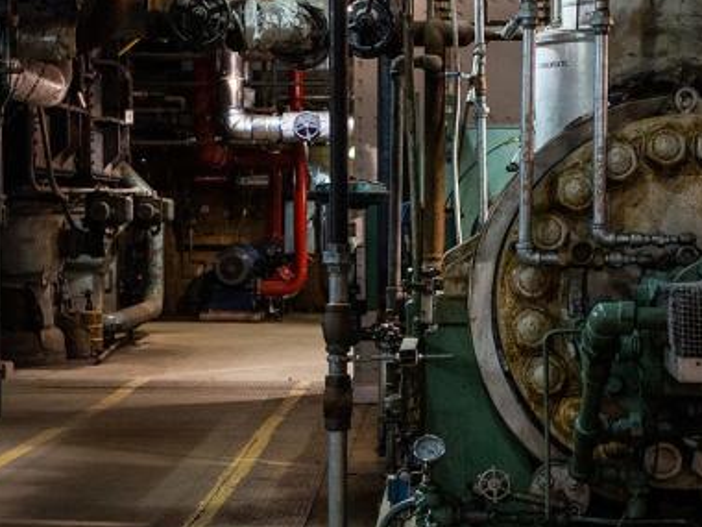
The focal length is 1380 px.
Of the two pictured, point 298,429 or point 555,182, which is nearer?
point 555,182

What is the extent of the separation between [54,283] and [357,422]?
20.1 feet

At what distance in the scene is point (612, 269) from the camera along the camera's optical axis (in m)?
4.09

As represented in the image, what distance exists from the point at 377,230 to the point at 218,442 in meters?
8.62

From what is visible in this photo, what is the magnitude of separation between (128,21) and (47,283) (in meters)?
3.33

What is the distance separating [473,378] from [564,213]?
23.3 inches

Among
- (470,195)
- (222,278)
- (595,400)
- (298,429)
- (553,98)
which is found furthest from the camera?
(222,278)

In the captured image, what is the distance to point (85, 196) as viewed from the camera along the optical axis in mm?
16171

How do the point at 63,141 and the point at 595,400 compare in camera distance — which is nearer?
the point at 595,400

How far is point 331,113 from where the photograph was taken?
424cm

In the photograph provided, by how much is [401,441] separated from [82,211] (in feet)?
40.0

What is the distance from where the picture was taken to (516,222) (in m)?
4.21

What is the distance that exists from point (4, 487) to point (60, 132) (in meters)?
8.10

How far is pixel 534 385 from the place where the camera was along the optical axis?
13.7 ft

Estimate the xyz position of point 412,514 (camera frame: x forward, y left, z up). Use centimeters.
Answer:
(437, -20, -80)

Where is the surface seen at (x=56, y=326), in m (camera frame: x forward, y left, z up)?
(15.93, 3.40, -0.73)

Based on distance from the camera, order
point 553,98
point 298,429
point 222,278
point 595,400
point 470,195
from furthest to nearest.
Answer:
1. point 222,278
2. point 470,195
3. point 298,429
4. point 553,98
5. point 595,400

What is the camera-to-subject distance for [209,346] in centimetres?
1774

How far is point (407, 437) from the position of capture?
440cm

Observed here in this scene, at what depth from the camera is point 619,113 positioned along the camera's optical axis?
167 inches

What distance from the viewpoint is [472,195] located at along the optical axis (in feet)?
45.2

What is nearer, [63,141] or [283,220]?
[63,141]

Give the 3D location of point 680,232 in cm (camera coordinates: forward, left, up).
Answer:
(407, -97, 9)
